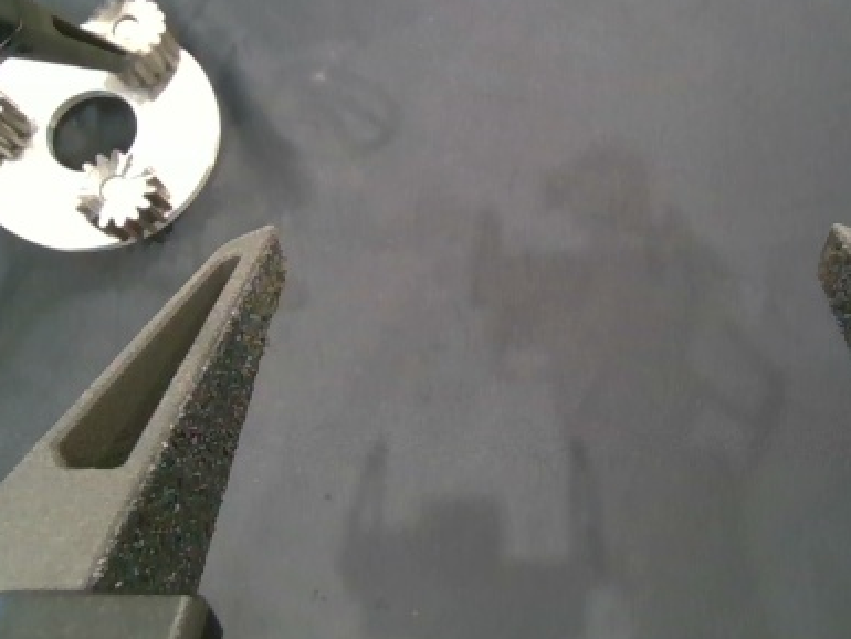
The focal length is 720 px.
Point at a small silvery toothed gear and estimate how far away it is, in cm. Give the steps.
Pixel: (129, 18)
Edges: (109, 0), (167, 80)
Apparent size = √((167 − 109)² + (80 − 0)²) = 99 px
Real size ≈ 5.1 cm
Depth = focal length × real size ÷ apparent size = 720 × 5.1 ÷ 99 = 37.1 cm
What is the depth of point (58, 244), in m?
0.379
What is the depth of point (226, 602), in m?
0.347
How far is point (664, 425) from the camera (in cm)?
37.8
